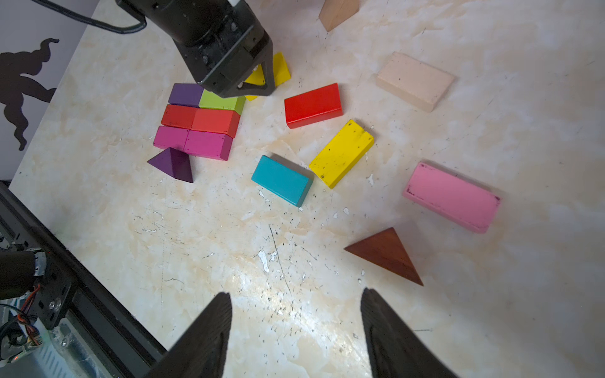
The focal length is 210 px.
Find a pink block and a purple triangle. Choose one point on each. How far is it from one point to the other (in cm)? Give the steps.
Pink block: at (463, 202), depth ~ 16.7 cm
Purple triangle: at (171, 160), depth ~ 25.9 cm
Gap across the image ~ 28.6 cm
Depth gap = 25.9 - 16.7 = 9.2 cm
Total distance = sqrt(gap across the image**2 + depth gap**2) = sqrt(28.6**2 + 9.2**2) = 30.0 cm
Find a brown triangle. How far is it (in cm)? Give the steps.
Location: (381, 248)
Opposite edges: (383, 267), (398, 236)
Size in pixels = sqrt((398 - 383)**2 + (267 - 236)**2) = 34 px
True size ~ 2.5 cm
Depth = focal length * true size / size in pixels = 210 * 2.5 / 34 = 15.4 cm
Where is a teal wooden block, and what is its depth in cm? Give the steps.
Location: (274, 176)
Opposite edges: (275, 193), (288, 168)
Size in pixels = sqrt((288 - 275)**2 + (193 - 168)**2) = 28 px
True size ~ 2.8 cm
Depth = focal length * true size / size in pixels = 210 * 2.8 / 28 = 21.0 cm
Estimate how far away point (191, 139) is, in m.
0.276
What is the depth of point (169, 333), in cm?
24.6
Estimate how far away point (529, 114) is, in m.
0.177
